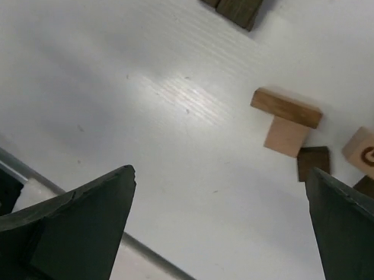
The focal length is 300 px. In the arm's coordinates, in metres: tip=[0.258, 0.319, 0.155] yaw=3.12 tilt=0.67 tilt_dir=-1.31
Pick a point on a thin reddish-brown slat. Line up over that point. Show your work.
Thin reddish-brown slat: at (285, 108)
Where the gripper would land: (259, 120)
Gap right in the image ~ 0.026 m
Gap up in the image ~ 0.018 m
Image right, in the arm's axes = (cos(yaw), sin(yaw)) = (cos(3.12), sin(3.12)) = (-1.000, 0.022)
Image up, in the arm's axes = (-sin(yaw), cos(yaw)) = (-0.022, -1.000)
Move = gap right * image right + gap up * image up = 0.026 * (-1.000, 0.022) + 0.018 * (-0.022, -1.000) = (-0.026, -0.017) m
Target = tip + move = (0.258, 0.319) + (-0.026, -0.017) = (0.232, 0.302) m
Distance to move = sqrt((-0.026)**2 + (-0.017)**2) = 0.031 m
Lined up before the move (within 0.02 m)? 0.031 >= 0.02, so no
